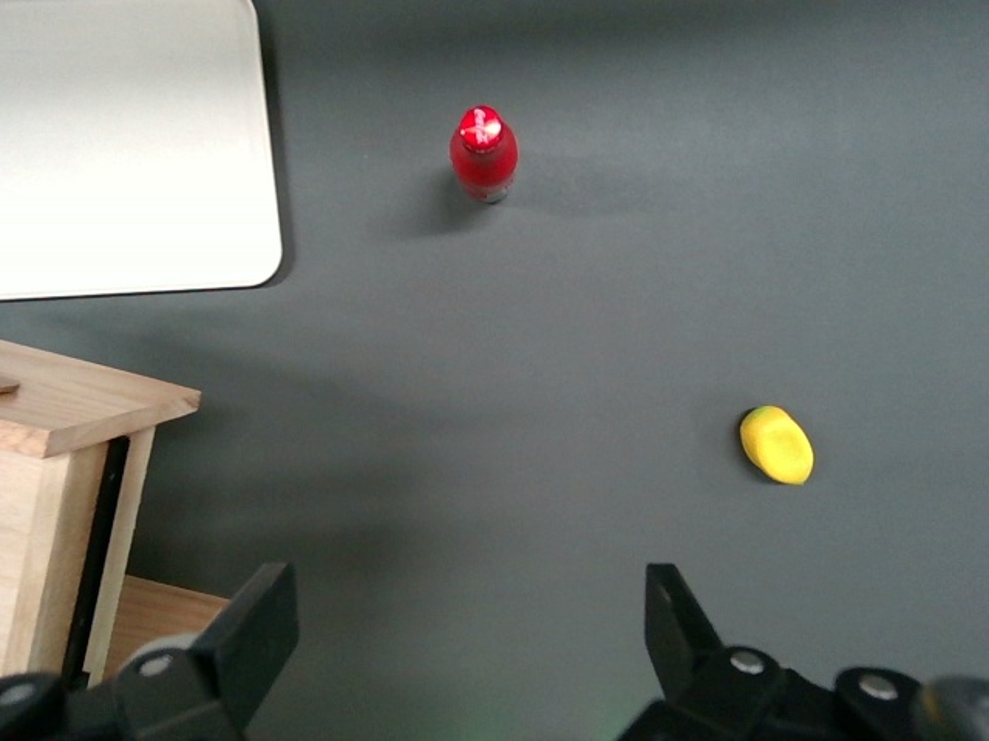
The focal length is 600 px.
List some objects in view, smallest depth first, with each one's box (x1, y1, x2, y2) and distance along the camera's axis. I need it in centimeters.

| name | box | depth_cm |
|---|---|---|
| wooden cabinet | [0, 341, 199, 681] | 31.1 |
| red bottle | [450, 105, 518, 204] | 37.9 |
| white tray | [0, 0, 281, 299] | 54.2 |
| yellow lemon | [740, 406, 814, 485] | 55.3 |

